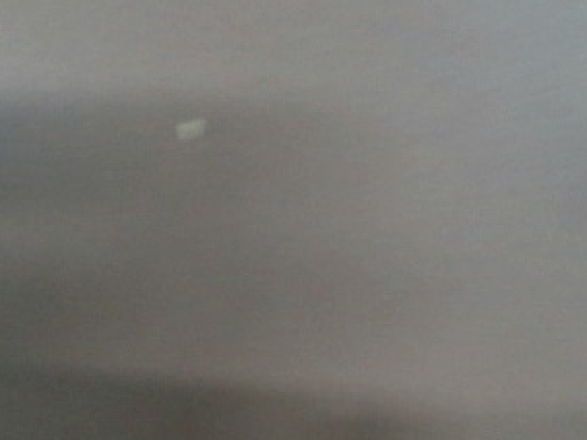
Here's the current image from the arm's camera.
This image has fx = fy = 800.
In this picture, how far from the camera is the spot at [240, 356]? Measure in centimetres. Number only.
23.8
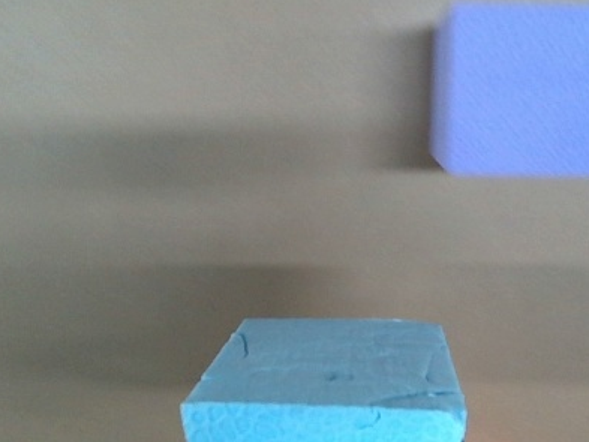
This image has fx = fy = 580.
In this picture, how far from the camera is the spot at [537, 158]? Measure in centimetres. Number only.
18.8
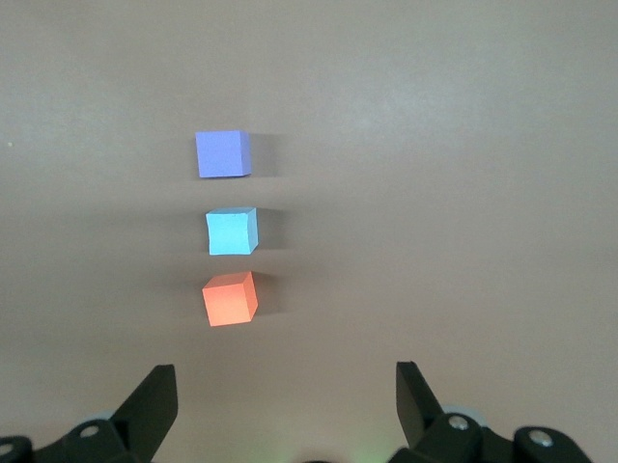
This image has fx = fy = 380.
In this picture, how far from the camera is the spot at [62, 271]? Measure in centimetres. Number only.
61.1
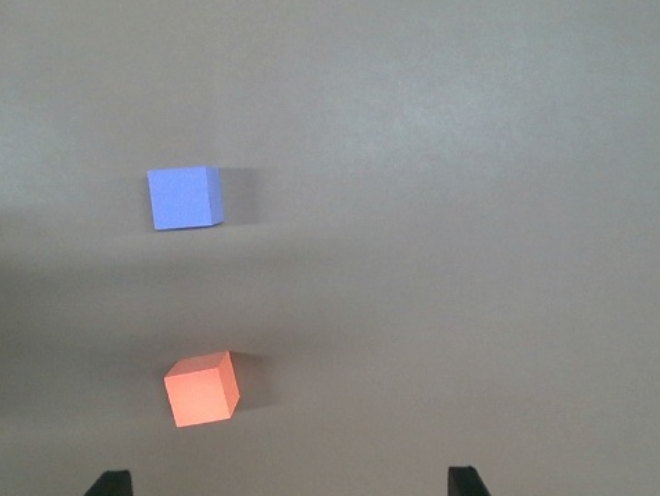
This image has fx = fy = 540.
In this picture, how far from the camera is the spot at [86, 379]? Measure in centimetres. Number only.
63.7
